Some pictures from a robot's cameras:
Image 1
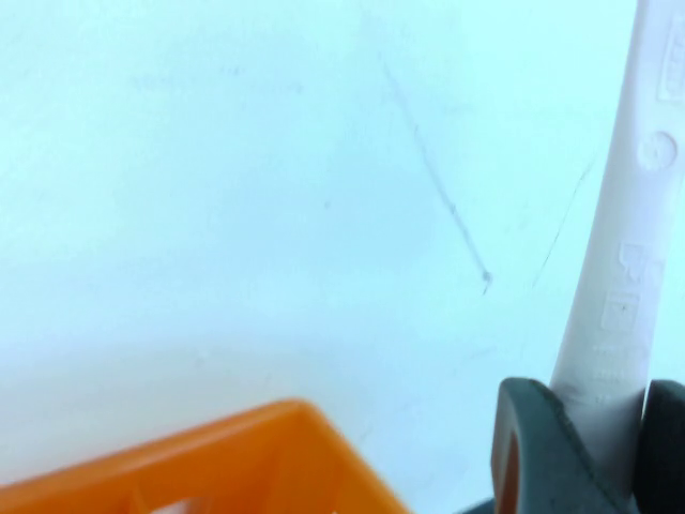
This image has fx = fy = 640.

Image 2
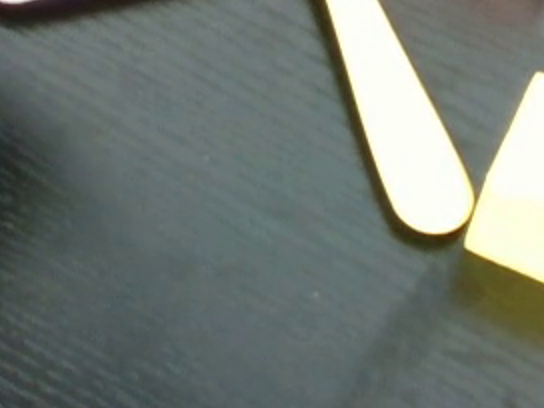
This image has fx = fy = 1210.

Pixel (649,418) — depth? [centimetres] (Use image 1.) Approx. 10.7 centimeters.
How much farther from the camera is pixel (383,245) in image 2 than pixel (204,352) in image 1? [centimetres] 9.9 centimeters.
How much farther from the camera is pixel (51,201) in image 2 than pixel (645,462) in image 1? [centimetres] 21.9 centimeters.
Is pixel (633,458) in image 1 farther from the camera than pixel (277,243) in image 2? No.
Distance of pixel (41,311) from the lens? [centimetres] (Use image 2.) Approx. 31.0 centimeters.
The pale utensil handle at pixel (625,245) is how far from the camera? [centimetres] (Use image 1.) Approx. 11.7 centimeters.
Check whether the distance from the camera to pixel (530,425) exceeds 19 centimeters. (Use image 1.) No.
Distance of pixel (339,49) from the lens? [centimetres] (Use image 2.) Approx. 35.9 centimeters.
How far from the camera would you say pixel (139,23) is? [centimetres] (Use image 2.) Approx. 36.1 centimeters.
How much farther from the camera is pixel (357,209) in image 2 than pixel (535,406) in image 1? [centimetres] 23.2 centimeters.
